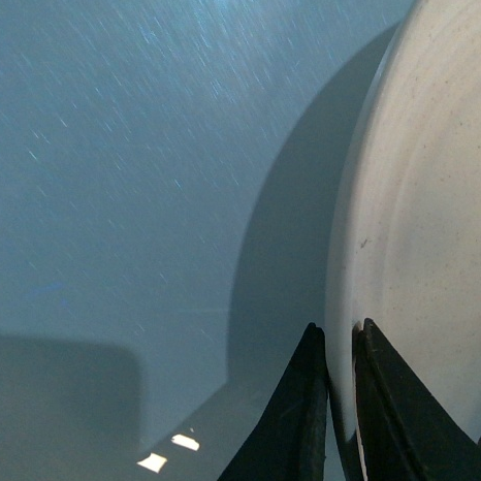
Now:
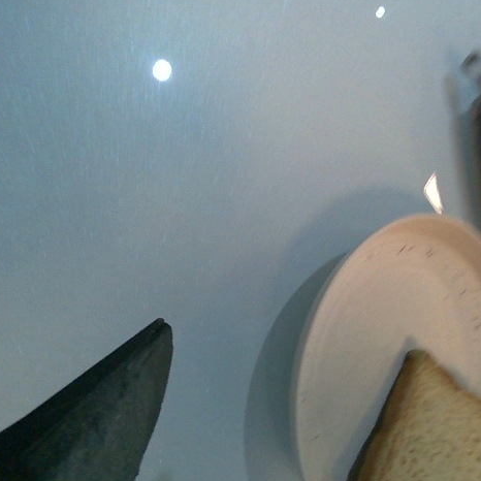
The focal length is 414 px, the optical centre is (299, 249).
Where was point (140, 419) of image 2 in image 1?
on the gripper
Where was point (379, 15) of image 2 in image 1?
out of view
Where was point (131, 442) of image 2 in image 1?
on the gripper
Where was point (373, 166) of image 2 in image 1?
out of view
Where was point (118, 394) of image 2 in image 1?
on the gripper
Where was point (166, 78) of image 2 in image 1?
out of view
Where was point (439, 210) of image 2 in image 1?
out of view
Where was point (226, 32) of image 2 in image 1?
out of view
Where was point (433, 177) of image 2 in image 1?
out of view
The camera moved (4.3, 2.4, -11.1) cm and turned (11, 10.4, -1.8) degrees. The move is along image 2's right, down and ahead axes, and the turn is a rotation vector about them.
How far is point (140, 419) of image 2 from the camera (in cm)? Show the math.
In image 1: it moves with the camera, so can't triangulate
Estimated depth: about 8.5 cm
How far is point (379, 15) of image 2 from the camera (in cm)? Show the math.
In image 1: out of view, so can't triangulate
Estimated depth: about 29.6 cm
